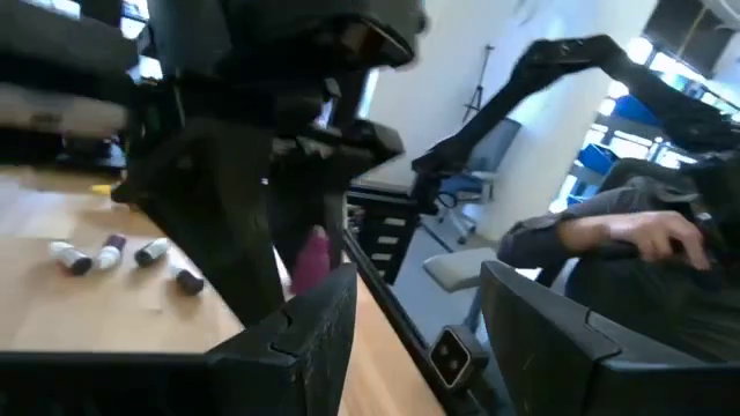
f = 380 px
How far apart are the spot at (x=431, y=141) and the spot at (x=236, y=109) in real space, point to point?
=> 3.58 m or so.
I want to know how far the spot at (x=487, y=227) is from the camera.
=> Approximately 3.16 m.
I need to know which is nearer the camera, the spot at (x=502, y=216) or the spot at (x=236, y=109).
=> The closer one is the spot at (x=236, y=109).
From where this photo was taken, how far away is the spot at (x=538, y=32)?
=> About 3.21 m.
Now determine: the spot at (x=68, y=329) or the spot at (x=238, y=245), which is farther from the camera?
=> The spot at (x=68, y=329) is more distant.
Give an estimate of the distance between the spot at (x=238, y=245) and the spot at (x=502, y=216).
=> Looks like 3.13 m.
